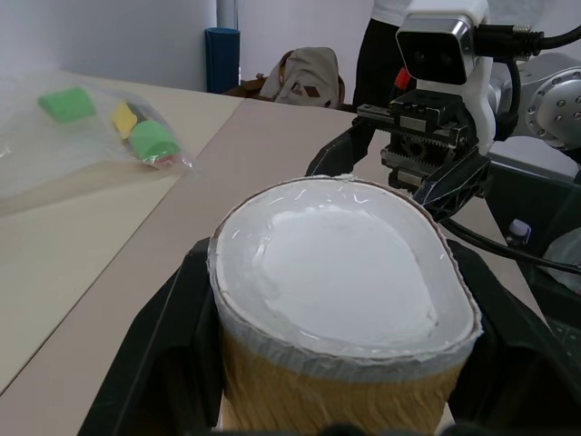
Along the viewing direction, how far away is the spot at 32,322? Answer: About 26.6 centimetres.
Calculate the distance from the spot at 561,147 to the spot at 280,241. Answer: About 32.7 centimetres.
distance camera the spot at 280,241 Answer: About 7.7 centimetres.
